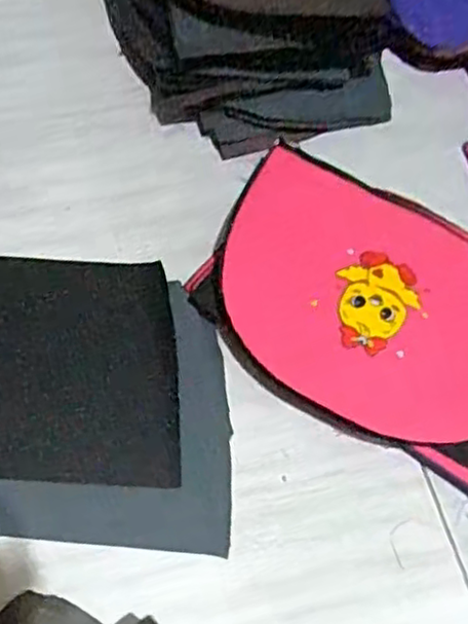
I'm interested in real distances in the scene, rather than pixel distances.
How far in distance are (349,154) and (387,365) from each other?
0.253 meters

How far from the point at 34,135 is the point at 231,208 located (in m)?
0.210

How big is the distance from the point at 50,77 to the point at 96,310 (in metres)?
0.279

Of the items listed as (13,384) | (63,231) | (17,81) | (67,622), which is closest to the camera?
(67,622)

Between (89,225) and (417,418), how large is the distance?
1.101 feet

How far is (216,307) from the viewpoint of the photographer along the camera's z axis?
61.2cm

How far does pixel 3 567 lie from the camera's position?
0.488 metres

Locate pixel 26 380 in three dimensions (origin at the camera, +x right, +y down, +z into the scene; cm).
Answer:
(-17.9, 5.9, 58.0)

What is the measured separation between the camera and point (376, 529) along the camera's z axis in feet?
1.858

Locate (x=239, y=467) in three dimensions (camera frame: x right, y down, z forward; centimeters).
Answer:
(0.4, 12.8, 56.8)

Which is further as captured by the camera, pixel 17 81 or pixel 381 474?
pixel 17 81

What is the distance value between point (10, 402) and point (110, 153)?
11.01 inches

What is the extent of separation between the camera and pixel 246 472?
0.567m

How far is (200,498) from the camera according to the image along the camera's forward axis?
21.54 inches

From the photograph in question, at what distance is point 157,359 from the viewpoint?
0.600 metres

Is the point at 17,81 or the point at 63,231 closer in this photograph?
the point at 63,231

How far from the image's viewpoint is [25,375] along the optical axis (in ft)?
1.911

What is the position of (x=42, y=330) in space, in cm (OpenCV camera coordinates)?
(-16.9, 1.7, 60.4)

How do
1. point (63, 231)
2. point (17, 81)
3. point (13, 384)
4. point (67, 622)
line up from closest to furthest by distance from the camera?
point (67, 622) → point (13, 384) → point (63, 231) → point (17, 81)

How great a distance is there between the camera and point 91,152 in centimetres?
71.6

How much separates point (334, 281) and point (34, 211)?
28.2cm

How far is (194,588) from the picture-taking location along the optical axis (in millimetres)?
512

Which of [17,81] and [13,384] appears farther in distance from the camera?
[17,81]
